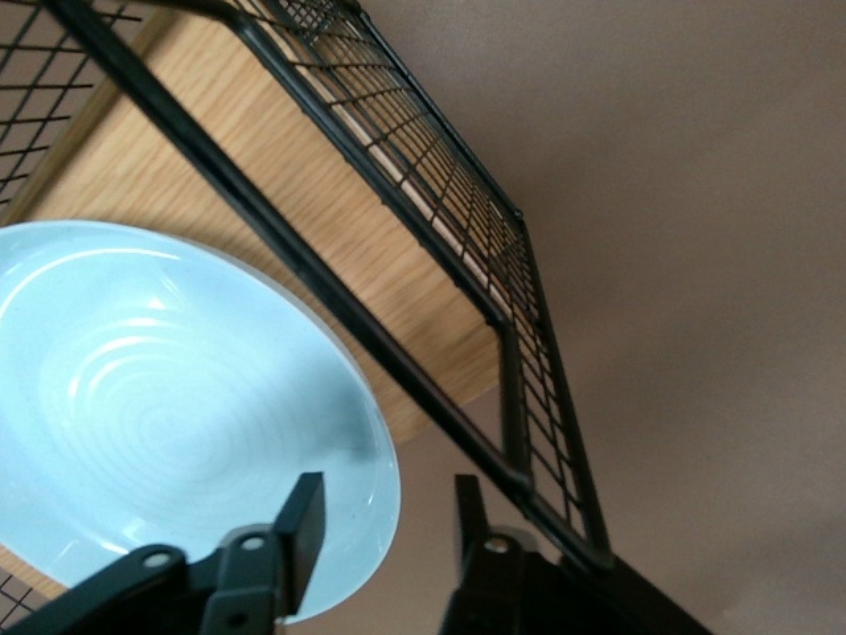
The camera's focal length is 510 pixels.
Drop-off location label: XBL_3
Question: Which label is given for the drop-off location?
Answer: XBL_3

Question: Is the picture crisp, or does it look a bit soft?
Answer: It looks a bit soft and grainy, without very crisp detail.

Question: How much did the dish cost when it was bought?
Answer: The photo can't tell me what it cost.

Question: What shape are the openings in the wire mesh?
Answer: Small, four-sided grid openings

Question: Need to know: does aligning with the pale blue plate at x=159, y=412 require a leftward move of the jaws?
Answer: Yep

